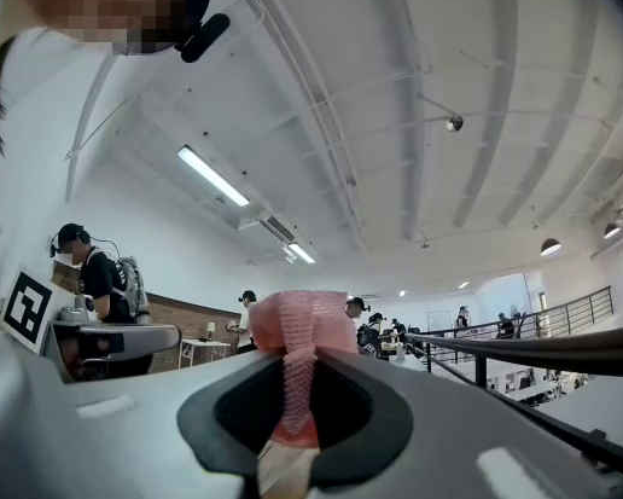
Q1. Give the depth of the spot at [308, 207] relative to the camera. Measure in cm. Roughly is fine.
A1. 387 centimetres.

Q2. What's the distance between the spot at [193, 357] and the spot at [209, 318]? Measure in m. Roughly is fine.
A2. 0.90 metres.

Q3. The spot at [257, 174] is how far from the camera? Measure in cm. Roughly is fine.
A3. 302 centimetres.

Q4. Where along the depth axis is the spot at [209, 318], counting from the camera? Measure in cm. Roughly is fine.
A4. 351 centimetres.

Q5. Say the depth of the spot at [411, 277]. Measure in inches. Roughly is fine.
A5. 199 inches.

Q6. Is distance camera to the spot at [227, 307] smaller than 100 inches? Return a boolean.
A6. False

